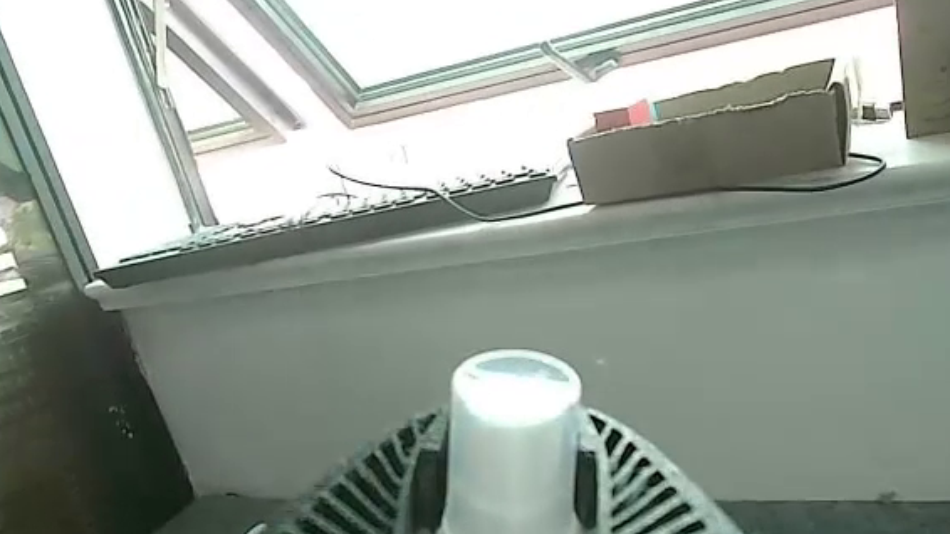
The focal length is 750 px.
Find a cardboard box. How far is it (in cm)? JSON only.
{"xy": [774, 125], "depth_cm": 45.0}
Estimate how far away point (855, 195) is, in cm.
45.8
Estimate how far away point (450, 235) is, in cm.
57.1
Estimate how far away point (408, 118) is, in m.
1.046
